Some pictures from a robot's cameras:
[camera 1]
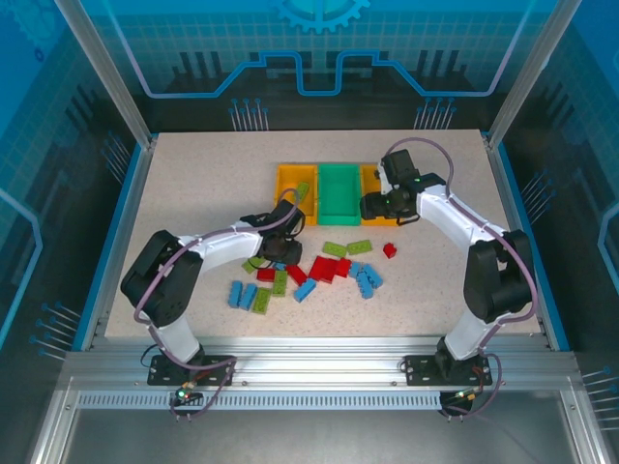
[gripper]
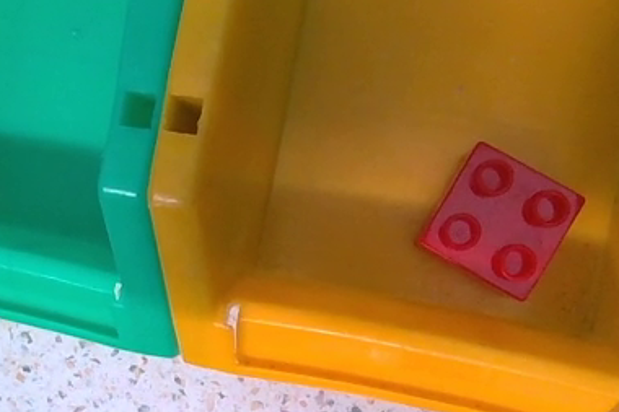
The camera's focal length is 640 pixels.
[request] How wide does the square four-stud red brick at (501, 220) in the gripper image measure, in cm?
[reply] 3.1 cm
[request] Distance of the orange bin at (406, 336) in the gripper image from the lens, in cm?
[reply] 14.8 cm
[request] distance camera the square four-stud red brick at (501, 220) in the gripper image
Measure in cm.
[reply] 16.6 cm
